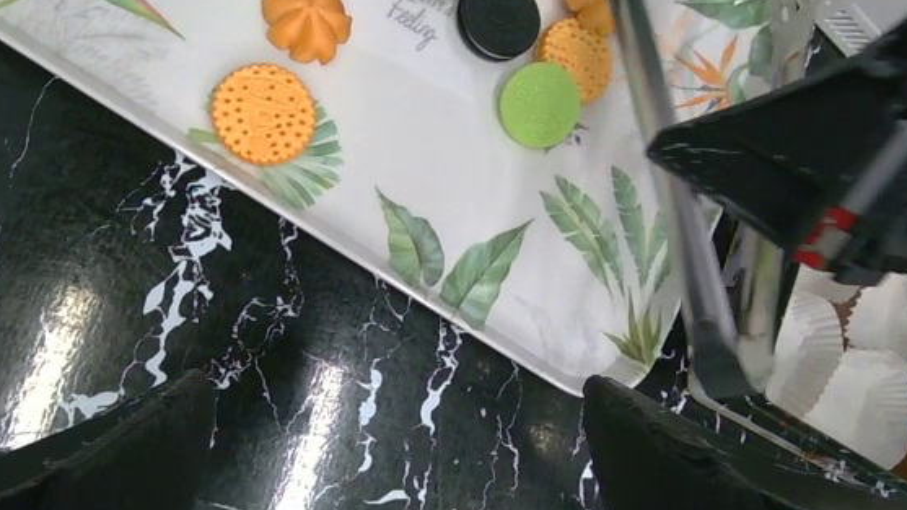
Does the green cookie measure less than 10 centimeters from side to side?
Yes

depth from camera for the green cookie
(in centimetres)
33.7 centimeters

In three-dimensional space, how far apart are the leaf-print tray seen at (534, 248) and the green cookie seen at (539, 106), in centimetres?
7.5 centimeters

